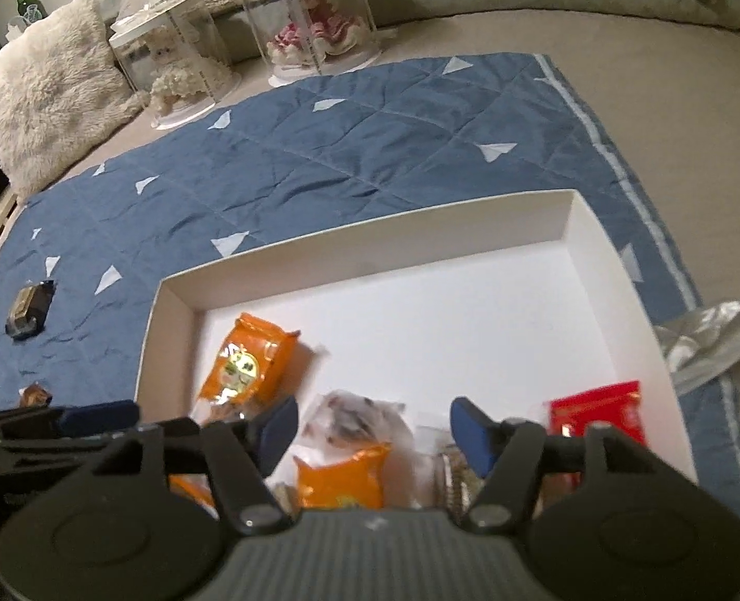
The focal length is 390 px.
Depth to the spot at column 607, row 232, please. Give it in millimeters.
266 mm
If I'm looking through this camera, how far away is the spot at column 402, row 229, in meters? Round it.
0.26 m
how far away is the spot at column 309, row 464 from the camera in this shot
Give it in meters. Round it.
0.20 m
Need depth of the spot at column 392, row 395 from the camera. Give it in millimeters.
239 mm
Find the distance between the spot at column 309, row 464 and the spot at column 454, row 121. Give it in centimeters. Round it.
35 cm
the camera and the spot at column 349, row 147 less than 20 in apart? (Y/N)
Y
